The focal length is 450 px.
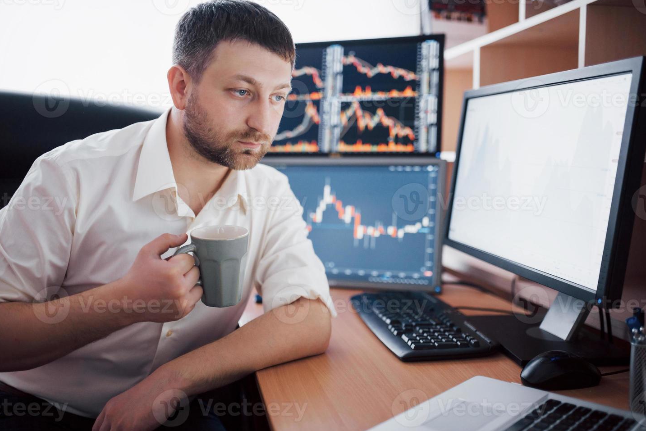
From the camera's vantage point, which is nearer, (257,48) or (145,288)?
(145,288)

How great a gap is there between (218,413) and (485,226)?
683mm

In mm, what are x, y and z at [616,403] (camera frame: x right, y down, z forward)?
(417, 268, 637)

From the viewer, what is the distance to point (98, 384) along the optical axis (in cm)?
86

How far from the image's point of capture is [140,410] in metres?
0.68

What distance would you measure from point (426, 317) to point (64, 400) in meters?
0.73

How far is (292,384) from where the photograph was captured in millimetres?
710

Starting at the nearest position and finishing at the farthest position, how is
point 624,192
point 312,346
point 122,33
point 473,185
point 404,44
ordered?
point 624,192 → point 312,346 → point 473,185 → point 404,44 → point 122,33

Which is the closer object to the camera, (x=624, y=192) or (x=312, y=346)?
(x=624, y=192)

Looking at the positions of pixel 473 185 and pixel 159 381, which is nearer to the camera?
pixel 159 381

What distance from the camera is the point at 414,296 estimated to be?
1094mm

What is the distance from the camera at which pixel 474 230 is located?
102cm

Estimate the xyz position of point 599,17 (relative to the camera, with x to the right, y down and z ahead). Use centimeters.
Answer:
(56, -40, 91)

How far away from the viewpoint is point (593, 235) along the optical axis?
71cm

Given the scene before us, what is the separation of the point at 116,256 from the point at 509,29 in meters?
1.06

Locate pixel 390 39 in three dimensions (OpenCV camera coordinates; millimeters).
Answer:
(192, -498, 1269)

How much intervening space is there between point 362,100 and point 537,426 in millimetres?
982

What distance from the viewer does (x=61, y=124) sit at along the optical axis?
3.24 ft

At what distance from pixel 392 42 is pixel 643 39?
0.59 m

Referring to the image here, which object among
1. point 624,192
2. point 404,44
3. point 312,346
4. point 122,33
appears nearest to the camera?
point 624,192

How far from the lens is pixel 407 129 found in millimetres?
1282

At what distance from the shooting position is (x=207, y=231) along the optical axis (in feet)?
2.32

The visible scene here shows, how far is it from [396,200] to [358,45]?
47 cm
